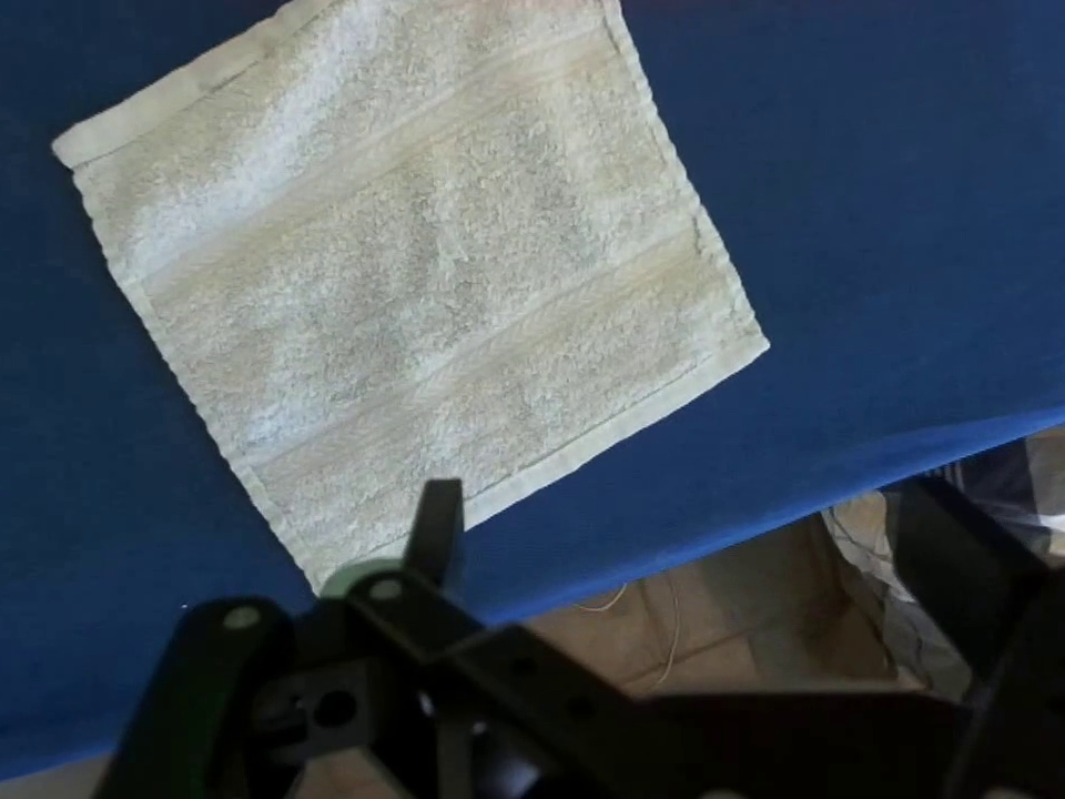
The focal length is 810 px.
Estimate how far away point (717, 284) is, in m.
0.363
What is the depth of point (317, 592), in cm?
36.3
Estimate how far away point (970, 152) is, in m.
0.369
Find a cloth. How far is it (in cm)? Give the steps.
Location: (424, 273)
Endpoints: (177, 376), (655, 114)
Size in pixels = √((655 − 177)² + (376 − 114)²) = 545 px
Physical size ≈ 22.9 cm
Depth = focal length × physical size ÷ size in pixels = 810 × 22.9 ÷ 545 = 34.0 cm
